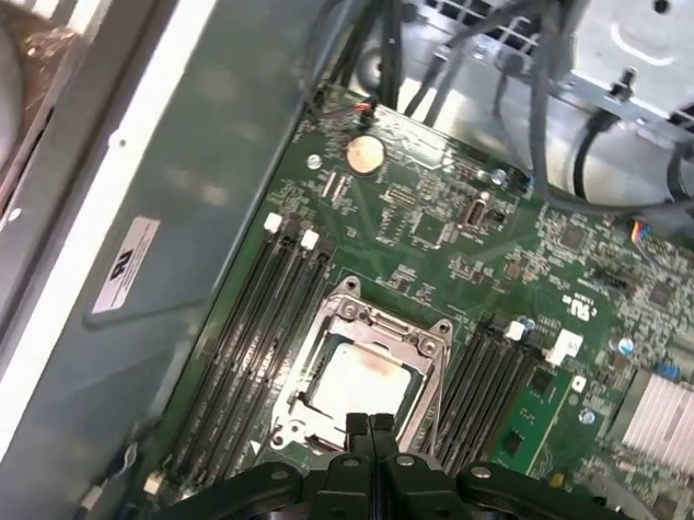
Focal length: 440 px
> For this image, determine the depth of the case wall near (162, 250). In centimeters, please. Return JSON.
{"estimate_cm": 14.4}
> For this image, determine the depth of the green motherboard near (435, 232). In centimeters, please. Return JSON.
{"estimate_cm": 23.7}
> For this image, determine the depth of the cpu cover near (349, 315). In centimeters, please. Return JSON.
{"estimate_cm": 22.9}
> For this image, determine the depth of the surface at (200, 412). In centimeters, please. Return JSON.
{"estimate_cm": 23.3}
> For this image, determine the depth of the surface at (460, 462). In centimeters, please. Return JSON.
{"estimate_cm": 23.2}
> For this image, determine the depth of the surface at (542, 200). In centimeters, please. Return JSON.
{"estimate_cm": 23.8}
